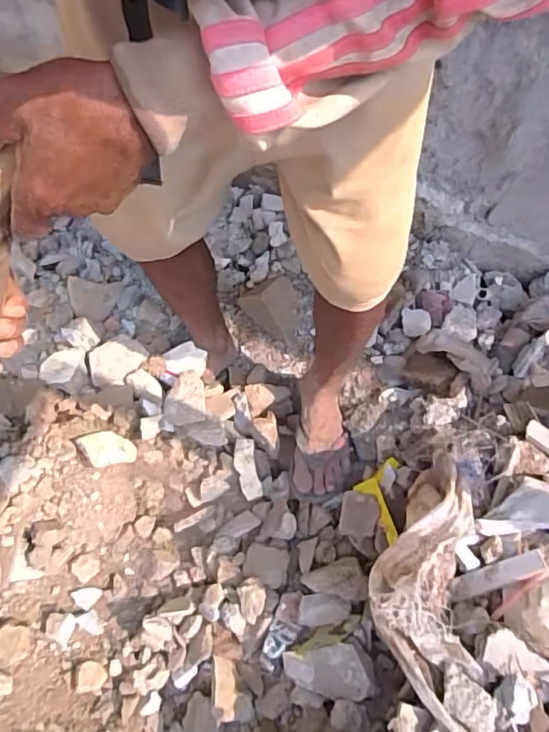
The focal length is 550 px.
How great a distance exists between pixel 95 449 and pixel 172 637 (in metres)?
0.323

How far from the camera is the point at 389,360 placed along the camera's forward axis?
42.55 inches

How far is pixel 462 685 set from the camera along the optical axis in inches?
25.74

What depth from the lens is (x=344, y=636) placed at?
0.807 metres

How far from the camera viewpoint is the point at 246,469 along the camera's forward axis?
994 millimetres

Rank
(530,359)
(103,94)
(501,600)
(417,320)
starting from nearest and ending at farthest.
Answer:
1. (103,94)
2. (501,600)
3. (530,359)
4. (417,320)

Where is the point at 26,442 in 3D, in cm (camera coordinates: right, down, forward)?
(-36.2, 11.0, 80.8)

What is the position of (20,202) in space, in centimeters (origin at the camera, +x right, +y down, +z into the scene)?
(-14.7, -9.5, 31.4)

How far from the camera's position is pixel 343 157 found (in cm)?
50.8

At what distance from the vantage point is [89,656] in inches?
35.59

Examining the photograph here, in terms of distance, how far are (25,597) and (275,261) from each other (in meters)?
0.781

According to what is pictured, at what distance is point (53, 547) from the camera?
2.445 feet

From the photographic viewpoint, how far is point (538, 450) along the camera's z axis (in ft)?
2.765

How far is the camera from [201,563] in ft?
3.104

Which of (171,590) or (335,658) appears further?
(171,590)

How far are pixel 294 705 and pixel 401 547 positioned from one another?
0.337 metres

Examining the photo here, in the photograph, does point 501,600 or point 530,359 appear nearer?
point 501,600

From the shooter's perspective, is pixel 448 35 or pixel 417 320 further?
pixel 417 320

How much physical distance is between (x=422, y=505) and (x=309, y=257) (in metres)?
0.350

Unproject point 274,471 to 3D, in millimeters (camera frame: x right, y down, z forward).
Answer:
(0, 194, 1043)

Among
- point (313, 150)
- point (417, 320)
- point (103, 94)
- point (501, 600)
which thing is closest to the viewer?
point (103, 94)

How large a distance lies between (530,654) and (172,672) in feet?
1.710
